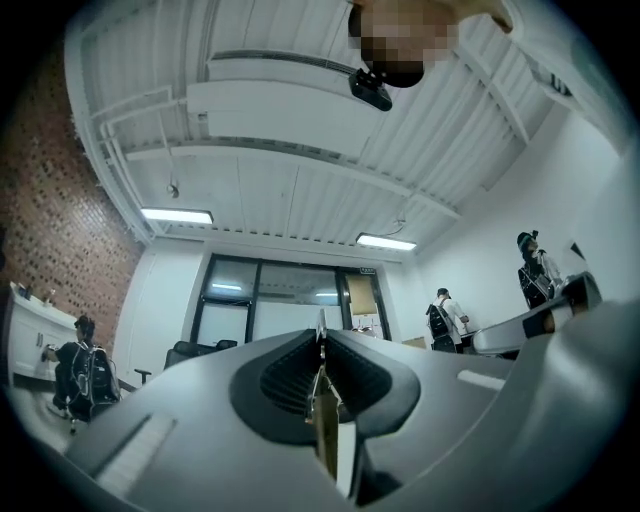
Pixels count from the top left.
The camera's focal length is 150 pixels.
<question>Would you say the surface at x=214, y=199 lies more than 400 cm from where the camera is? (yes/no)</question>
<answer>No</answer>
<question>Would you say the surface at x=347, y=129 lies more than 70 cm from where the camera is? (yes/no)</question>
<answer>Yes</answer>
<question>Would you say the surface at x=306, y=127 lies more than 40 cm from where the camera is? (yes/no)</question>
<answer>Yes</answer>
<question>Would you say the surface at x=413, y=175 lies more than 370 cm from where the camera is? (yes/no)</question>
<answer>No</answer>
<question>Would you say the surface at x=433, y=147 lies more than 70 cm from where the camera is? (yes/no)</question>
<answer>Yes</answer>
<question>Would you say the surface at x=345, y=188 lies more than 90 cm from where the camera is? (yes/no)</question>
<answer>Yes</answer>
